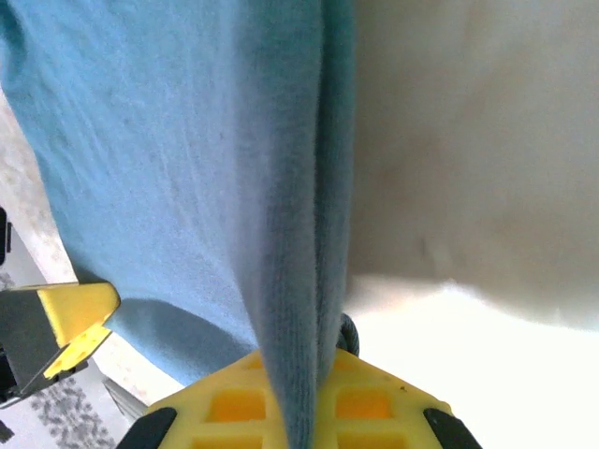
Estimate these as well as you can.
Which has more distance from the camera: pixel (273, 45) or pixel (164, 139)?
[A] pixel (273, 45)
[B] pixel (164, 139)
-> B
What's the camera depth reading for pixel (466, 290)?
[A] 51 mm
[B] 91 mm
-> B
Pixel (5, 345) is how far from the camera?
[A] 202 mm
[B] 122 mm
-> A
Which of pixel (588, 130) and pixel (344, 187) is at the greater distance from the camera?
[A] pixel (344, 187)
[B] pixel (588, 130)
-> A
